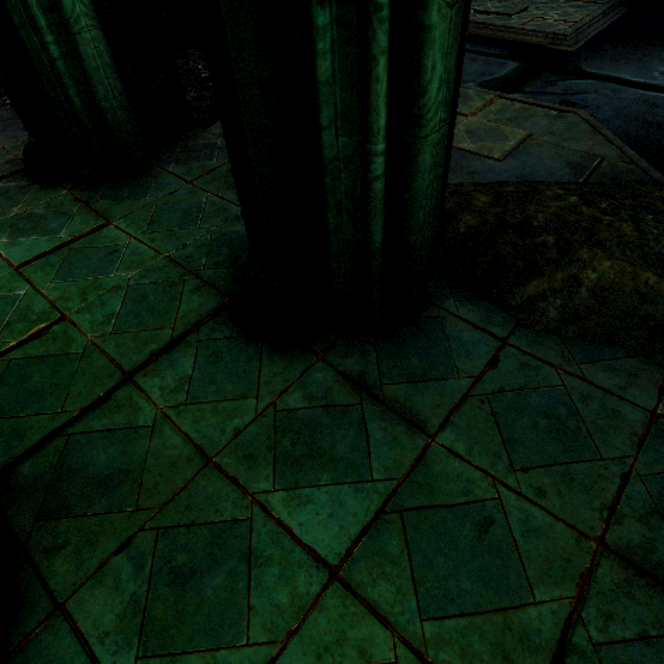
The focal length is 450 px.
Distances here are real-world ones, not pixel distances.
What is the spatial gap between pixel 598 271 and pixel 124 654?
3.13 m

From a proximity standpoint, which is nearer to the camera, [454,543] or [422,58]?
[422,58]

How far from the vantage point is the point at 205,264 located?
11.1 ft

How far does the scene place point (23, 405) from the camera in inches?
104

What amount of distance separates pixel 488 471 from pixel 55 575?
1.99 metres

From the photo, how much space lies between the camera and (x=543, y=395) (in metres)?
2.50

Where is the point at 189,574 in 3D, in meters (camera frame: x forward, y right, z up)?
(2.04, -0.60, -1.01)

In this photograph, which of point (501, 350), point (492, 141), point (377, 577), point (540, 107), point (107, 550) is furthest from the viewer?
point (540, 107)

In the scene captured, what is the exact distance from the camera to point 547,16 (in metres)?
7.94

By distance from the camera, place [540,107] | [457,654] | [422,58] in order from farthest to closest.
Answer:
[540,107] → [457,654] → [422,58]

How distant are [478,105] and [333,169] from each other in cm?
432

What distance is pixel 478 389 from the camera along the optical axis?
2544mm

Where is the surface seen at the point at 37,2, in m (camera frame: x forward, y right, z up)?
(3.18, -2.20, 2.48)

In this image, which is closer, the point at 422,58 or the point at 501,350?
the point at 422,58

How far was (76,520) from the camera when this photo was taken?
223 cm

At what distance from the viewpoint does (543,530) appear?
81.2 inches

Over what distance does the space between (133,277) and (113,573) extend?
1.95m

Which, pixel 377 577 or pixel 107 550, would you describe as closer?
pixel 377 577

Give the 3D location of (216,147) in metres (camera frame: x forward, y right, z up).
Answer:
(4.66, -1.23, 1.99)

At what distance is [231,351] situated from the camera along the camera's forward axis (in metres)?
2.81

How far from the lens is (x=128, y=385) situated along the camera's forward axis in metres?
2.71

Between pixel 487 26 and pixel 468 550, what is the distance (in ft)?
29.8

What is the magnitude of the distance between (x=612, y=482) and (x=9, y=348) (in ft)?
11.4
